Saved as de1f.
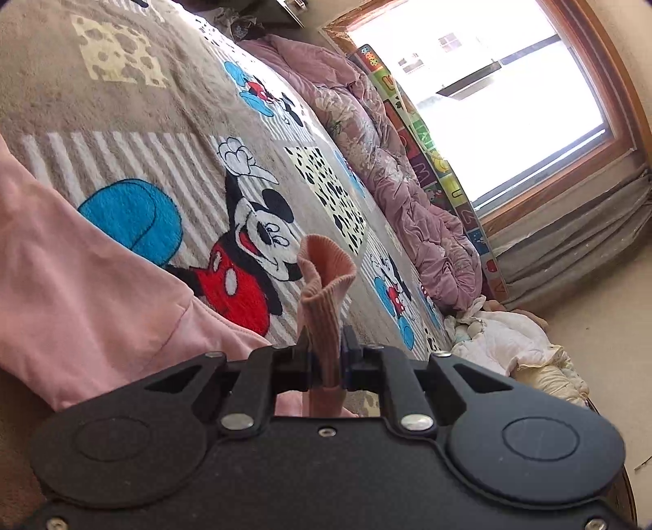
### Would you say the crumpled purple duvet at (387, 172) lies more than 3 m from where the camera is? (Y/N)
N.

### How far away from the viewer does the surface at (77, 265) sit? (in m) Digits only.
0.12

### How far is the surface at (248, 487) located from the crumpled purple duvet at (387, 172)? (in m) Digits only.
1.35

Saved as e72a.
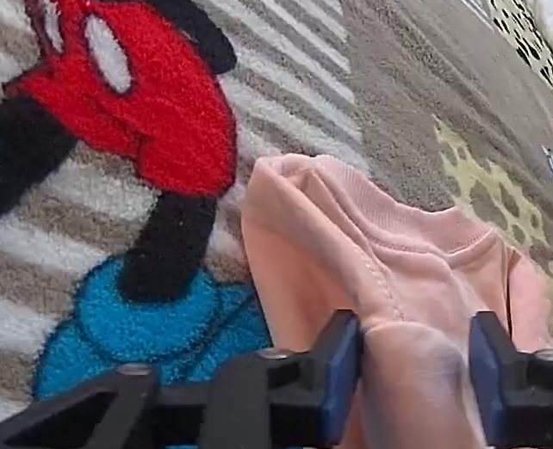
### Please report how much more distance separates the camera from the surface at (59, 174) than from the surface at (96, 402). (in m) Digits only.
0.07

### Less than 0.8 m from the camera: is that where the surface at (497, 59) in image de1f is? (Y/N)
N.

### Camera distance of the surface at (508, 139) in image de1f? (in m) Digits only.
1.47

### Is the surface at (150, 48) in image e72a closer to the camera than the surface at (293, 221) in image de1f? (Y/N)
Y.

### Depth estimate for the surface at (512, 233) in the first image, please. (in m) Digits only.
1.56

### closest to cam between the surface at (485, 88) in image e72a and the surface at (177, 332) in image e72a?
surface at (177, 332) in image e72a

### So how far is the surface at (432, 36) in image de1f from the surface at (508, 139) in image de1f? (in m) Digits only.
0.76

